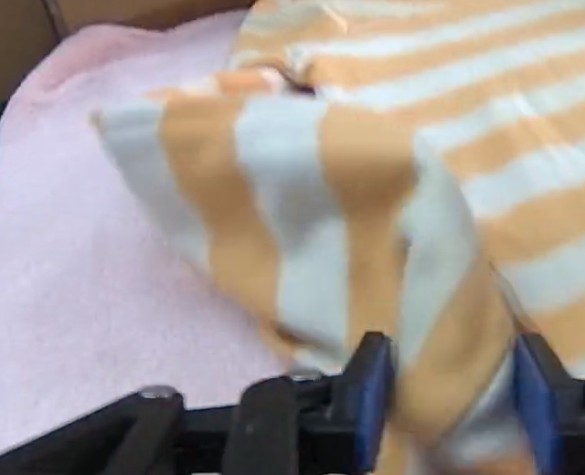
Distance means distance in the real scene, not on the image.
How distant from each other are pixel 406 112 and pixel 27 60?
32.0 cm

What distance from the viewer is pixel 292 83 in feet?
1.09

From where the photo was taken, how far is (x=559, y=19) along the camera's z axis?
337mm

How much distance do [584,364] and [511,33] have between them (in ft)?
0.72

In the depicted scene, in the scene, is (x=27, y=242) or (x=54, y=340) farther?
(x=27, y=242)

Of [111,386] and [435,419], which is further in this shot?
[111,386]

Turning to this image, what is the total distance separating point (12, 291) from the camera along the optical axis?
0.28 metres

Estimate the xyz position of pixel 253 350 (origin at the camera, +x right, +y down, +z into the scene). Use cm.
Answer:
(-1.3, 3.5, 21.1)

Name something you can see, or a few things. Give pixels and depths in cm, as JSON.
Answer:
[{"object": "pink towel", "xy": [111, 288], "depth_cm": 25.9}]

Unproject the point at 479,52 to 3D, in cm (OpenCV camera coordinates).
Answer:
(9.3, -9.4, 32.7)

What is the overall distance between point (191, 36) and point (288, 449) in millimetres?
400

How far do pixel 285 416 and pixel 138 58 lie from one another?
0.39m

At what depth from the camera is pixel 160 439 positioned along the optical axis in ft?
0.28

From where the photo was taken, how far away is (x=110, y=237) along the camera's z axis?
0.29 metres

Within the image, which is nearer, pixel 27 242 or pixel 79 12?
pixel 27 242

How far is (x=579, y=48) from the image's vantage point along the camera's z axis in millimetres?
306

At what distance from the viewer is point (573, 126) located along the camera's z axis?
0.836 ft

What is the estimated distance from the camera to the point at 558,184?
233mm
